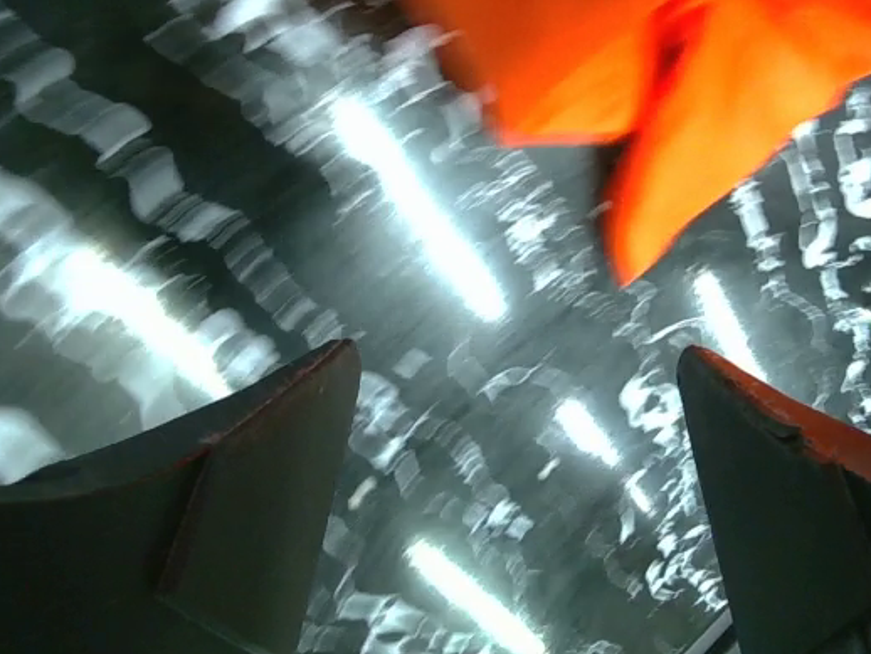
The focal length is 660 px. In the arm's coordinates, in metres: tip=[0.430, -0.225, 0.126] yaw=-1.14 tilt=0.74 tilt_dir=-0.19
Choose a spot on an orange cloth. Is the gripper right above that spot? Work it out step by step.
Orange cloth: at (688, 9)
Going straight down, the gripper lands at: (379, 252)
Gap right in the picture ≈ 0.100 m
Gap up in the picture ≈ 0.086 m
Picture right, in the arm's axes = (cos(yaw), sin(yaw)) = (cos(-1.14), sin(-1.14)) = (0.418, -0.909)
Picture up, in the arm's axes = (-sin(yaw), cos(yaw)) = (0.909, 0.418)
Move = gap right × picture right + gap up × picture up = 0.100 × (0.418, -0.909) + 0.086 × (0.909, 0.418) = (0.120, -0.055) m
Target = tip + move = (0.430, -0.225) + (0.120, -0.055) = (0.550, -0.280) m
Length of the move = √(0.120² + (-0.055)²) = 0.132 m
Lined up (within 0.02 m)? 0.132 ≥ 0.02, so no
